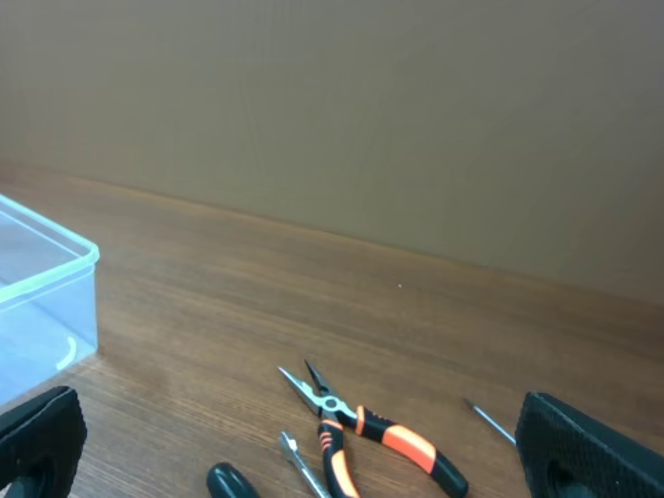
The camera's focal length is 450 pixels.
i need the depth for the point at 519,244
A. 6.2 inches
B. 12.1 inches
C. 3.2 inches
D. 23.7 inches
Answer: D
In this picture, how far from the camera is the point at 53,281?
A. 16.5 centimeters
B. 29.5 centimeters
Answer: B
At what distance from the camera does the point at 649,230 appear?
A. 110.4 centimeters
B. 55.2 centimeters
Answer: B
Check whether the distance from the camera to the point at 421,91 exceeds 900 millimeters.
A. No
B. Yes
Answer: A
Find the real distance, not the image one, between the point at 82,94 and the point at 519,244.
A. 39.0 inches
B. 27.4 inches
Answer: B
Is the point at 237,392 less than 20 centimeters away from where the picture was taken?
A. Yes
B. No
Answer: B
